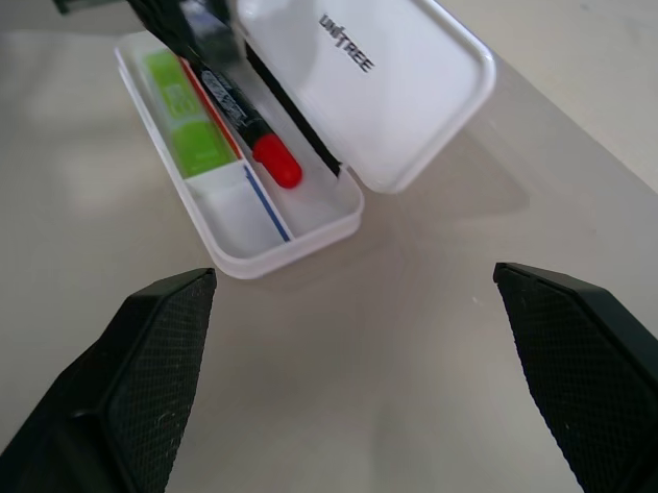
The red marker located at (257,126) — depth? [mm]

253

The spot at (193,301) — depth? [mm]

87

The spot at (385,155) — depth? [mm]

232

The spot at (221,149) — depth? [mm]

243

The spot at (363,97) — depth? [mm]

240

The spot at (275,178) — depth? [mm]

245

